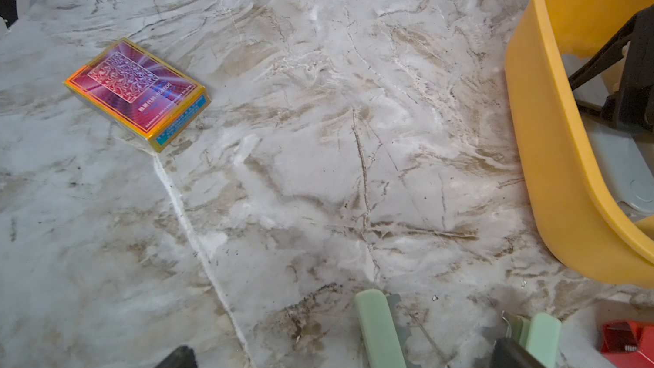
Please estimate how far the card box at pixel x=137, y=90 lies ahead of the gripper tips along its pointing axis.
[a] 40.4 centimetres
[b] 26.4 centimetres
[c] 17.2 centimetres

[c] 17.2 centimetres

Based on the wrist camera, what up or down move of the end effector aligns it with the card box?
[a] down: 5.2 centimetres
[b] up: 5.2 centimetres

[b] up: 5.2 centimetres

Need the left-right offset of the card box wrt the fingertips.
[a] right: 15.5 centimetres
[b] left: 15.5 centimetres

[b] left: 15.5 centimetres

